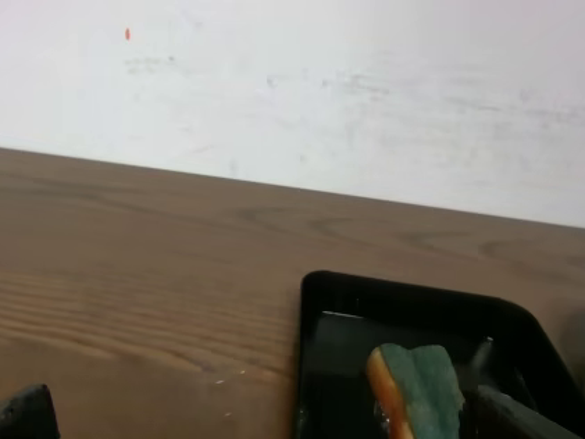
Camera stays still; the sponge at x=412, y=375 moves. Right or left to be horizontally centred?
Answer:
left
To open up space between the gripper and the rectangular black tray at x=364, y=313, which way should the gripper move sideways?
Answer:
left
